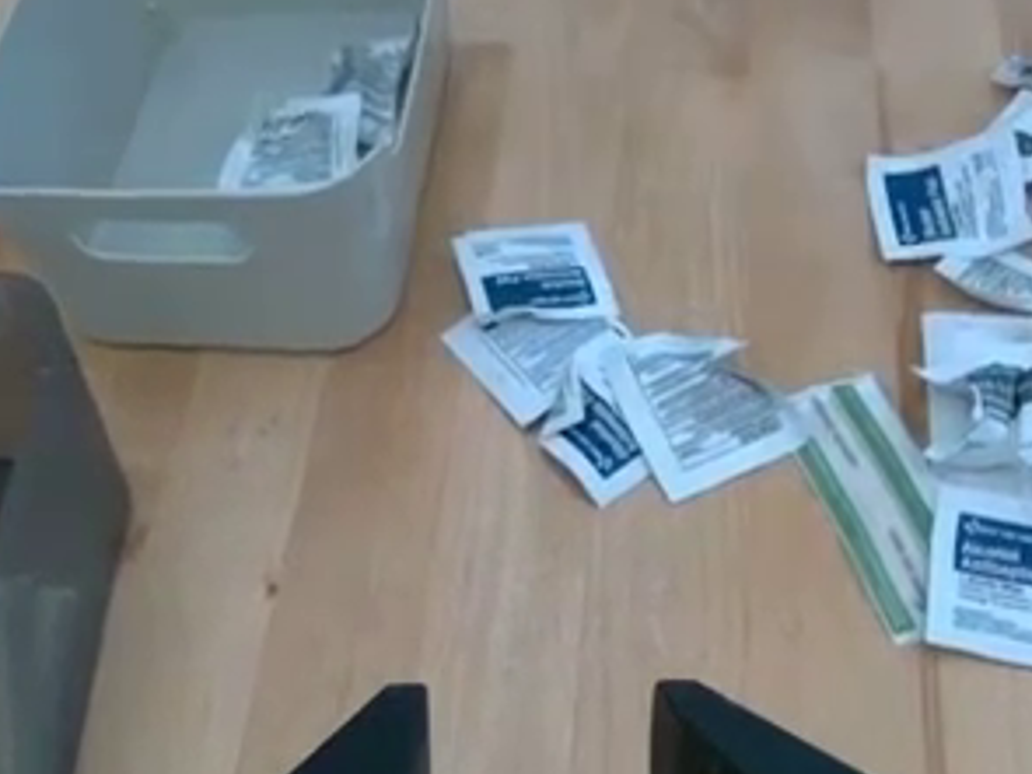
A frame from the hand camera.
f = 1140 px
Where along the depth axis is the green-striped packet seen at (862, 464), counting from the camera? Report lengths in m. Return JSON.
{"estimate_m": 0.342}
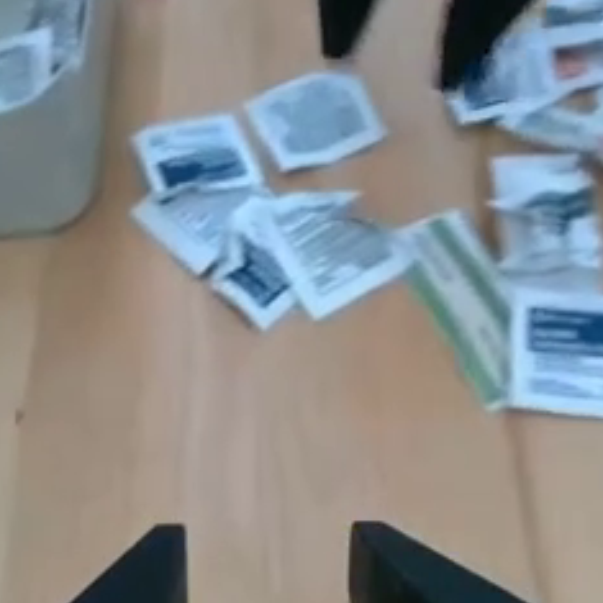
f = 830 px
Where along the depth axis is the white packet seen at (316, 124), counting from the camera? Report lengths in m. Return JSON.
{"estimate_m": 0.379}
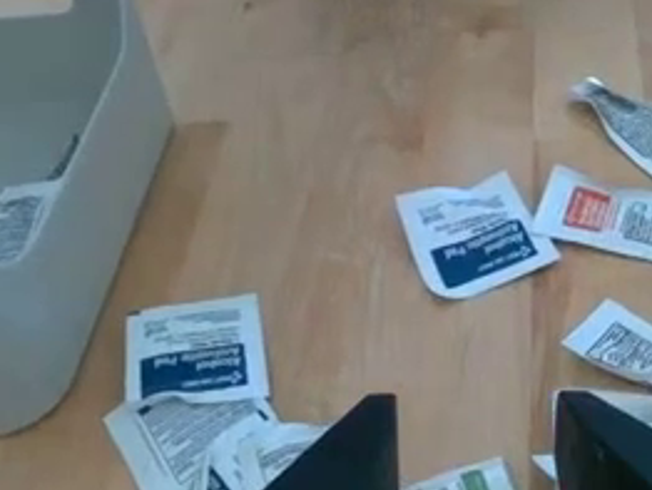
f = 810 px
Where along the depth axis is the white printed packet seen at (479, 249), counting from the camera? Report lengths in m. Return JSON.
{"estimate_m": 0.306}
